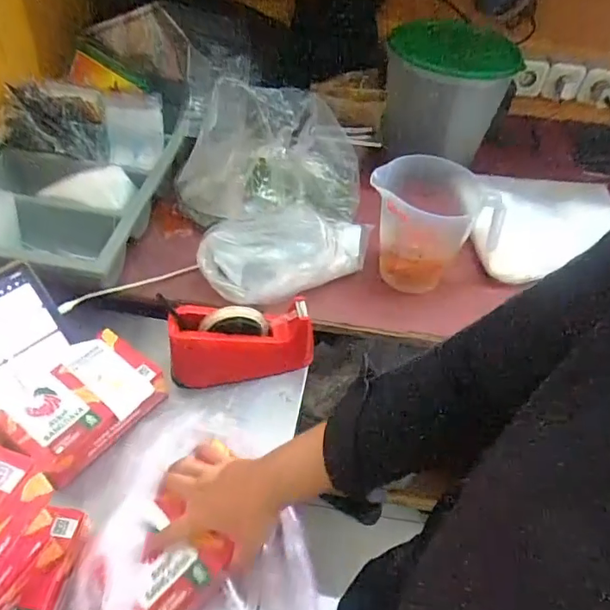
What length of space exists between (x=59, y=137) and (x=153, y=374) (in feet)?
1.51

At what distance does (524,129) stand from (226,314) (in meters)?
0.94

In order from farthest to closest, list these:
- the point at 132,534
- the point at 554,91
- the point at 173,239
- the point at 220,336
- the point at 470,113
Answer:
the point at 554,91 → the point at 470,113 → the point at 173,239 → the point at 220,336 → the point at 132,534

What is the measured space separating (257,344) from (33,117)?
0.52 metres

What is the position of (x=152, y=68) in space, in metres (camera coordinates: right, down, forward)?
(-0.280, -0.435, 0.925)

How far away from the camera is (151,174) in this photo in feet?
2.78

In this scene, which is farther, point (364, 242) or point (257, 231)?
point (364, 242)

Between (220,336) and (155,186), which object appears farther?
(155,186)

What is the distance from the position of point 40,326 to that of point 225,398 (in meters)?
0.27

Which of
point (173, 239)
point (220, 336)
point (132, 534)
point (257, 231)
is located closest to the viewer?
point (132, 534)

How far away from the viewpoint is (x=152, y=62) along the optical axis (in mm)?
922

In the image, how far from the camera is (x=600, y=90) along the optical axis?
3.873 feet

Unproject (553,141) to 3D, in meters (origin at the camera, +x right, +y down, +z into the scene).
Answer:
(0.601, -0.395, 1.217)

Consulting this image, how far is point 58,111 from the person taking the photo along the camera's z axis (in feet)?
2.84

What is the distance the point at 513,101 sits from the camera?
1.21 metres

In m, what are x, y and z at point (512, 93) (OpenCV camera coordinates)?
(0.494, -0.504, 1.199)

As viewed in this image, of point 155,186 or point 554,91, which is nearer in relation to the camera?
point 155,186

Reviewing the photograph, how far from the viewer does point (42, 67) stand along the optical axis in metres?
0.92

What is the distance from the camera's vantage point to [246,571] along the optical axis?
51.9 centimetres

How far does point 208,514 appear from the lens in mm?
495

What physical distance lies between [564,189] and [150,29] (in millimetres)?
846

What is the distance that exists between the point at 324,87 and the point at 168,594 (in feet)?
2.74

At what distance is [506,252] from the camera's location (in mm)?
1026
